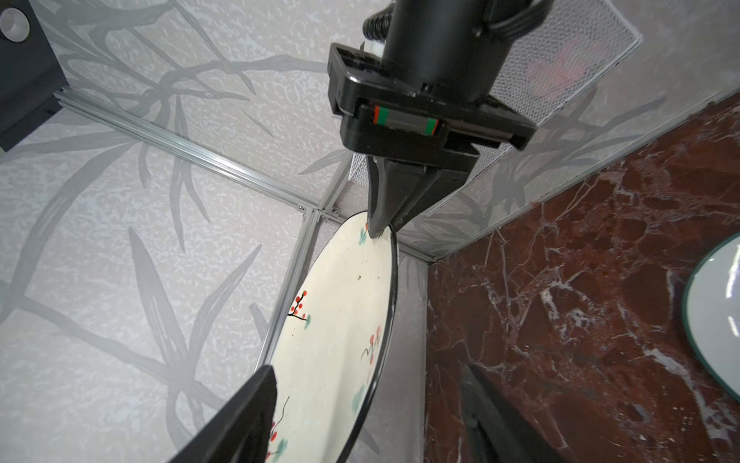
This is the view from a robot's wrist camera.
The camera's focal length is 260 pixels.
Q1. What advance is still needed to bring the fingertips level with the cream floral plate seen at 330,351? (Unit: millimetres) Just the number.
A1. 63

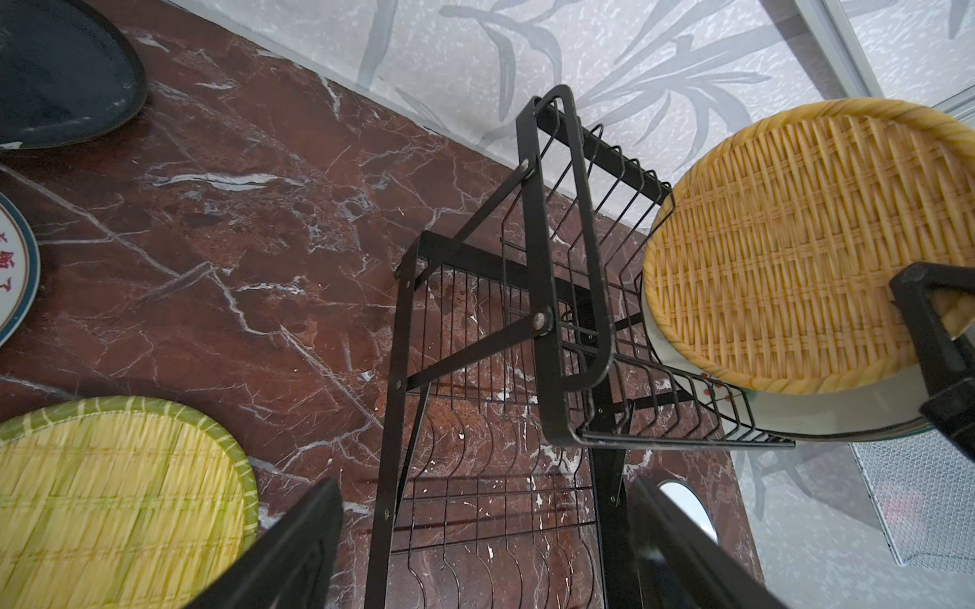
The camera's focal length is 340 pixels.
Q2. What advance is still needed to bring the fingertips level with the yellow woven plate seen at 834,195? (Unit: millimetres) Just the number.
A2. 162

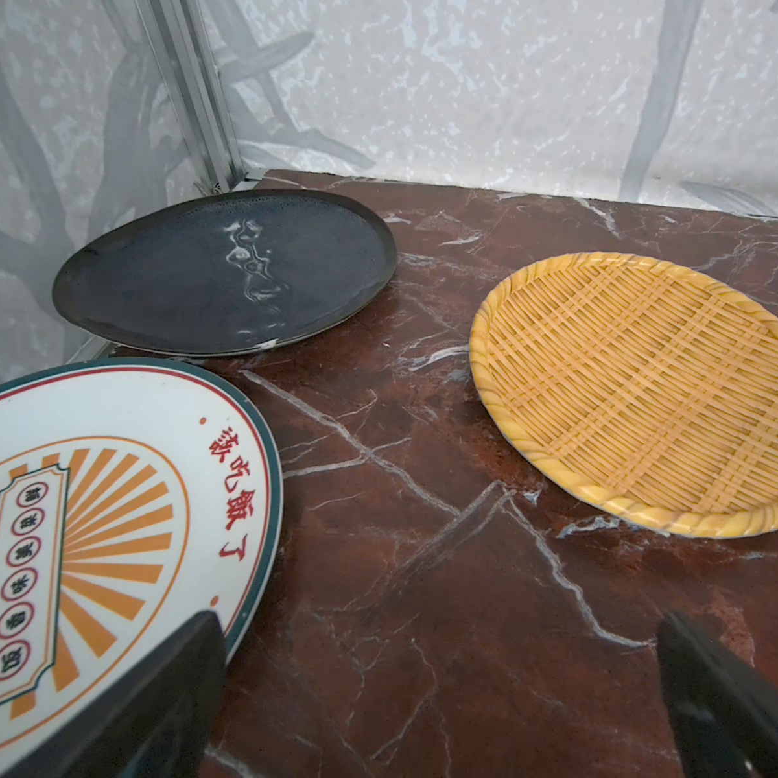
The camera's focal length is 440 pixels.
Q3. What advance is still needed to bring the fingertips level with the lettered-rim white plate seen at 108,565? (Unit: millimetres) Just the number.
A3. 58

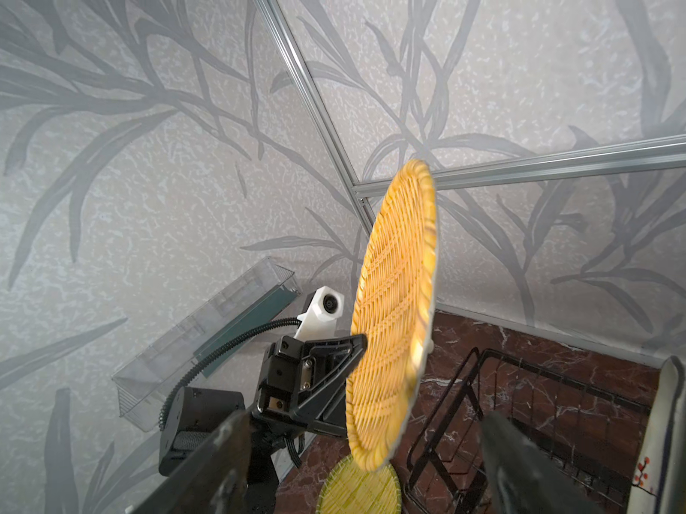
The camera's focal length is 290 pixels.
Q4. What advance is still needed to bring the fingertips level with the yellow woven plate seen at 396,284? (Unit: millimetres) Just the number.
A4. 116

